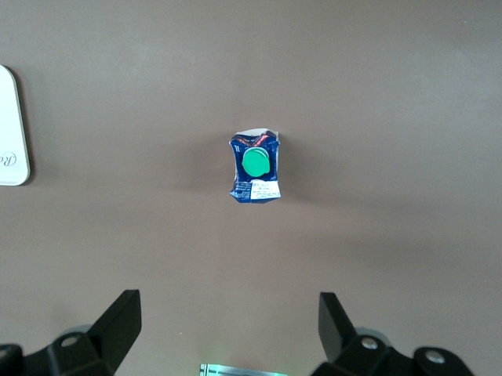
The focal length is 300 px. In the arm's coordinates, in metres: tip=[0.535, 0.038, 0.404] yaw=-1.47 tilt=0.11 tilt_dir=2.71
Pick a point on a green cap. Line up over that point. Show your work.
Green cap: pixel (255, 160)
Spot straight below the gripper: (252, 202)
Error right in the image ≈ 0.005 m
Error up in the image ≈ 0.052 m
Image right, in the arm's axes = (cos(yaw), sin(yaw)) = (cos(-1.47), sin(-1.47)) = (0.101, -0.995)
Image up, in the arm's axes = (-sin(yaw), cos(yaw)) = (0.995, 0.101)
Move = error right × image right + error up × image up = 0.005 × (0.101, -0.995) + 0.052 × (0.995, 0.101) = (0.052, 0.000) m
Goal = tip + move = (0.535, 0.038) + (0.052, 0.000) = (0.587, 0.038) m
Distance to move = √(0.052² + 0.000²) = 0.052 m
Lined up to begin with (within 0.02 m)? 0.052 ≥ 0.02, so no
